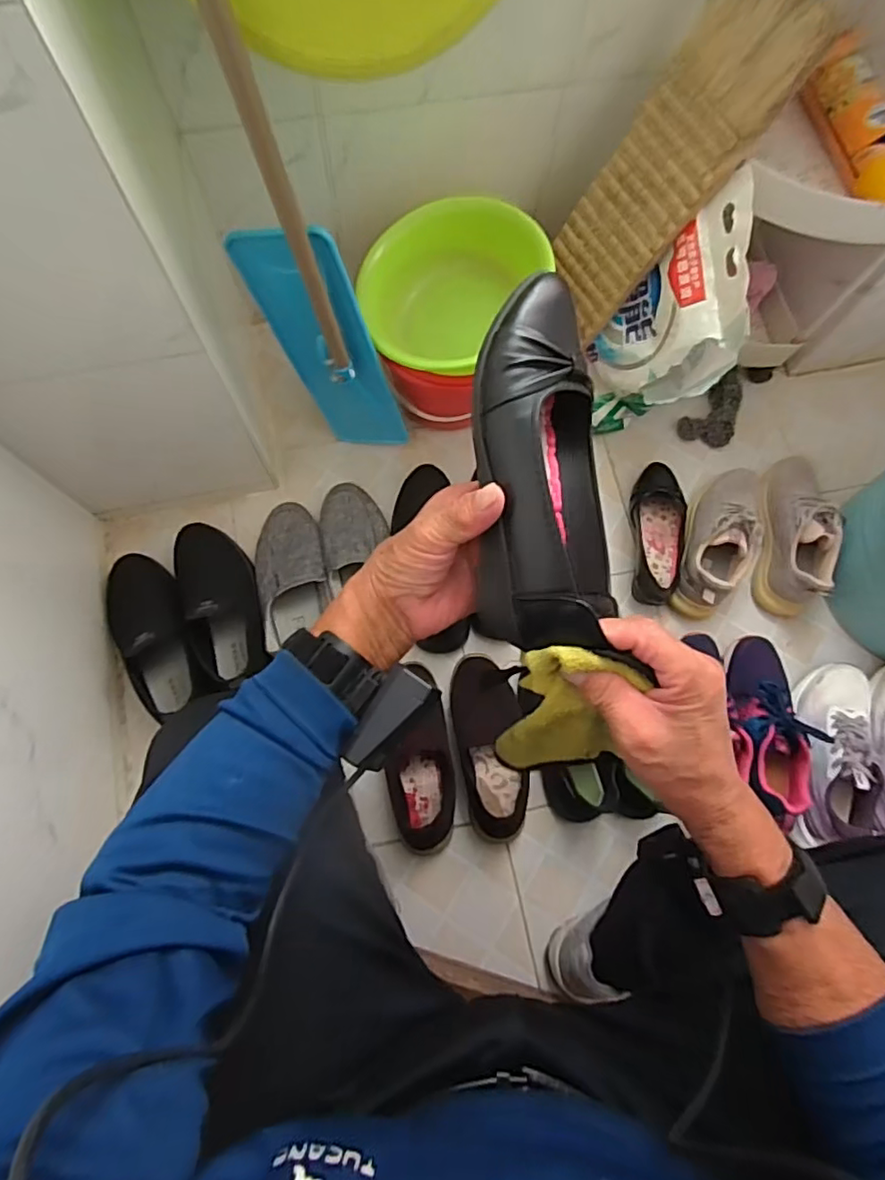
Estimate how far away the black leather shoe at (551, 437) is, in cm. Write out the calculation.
Edge pixels: (534, 275), (544, 647)
Physical span parallel to the image plane: about 23.3 cm
Apparent span = sqrt((544 - 534)^2 + (647 - 275)^2) = 372 px
Focal length: about 610 px
Distance from the camera = focal length * physical span / apparent span = 610 * 23.3 / 372 = 38.2 cm
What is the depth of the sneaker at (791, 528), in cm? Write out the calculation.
Edge pixels: (802, 456), (785, 618)
Physical span parallel to the image plane: about 24.1 cm
Apparent span = sqrt((802 - 785)^2 + (618 - 456)^2) = 163 px
Distance from the camera = focal length * physical span / apparent span = 610 * 24.1 / 163 = 90.2 cm
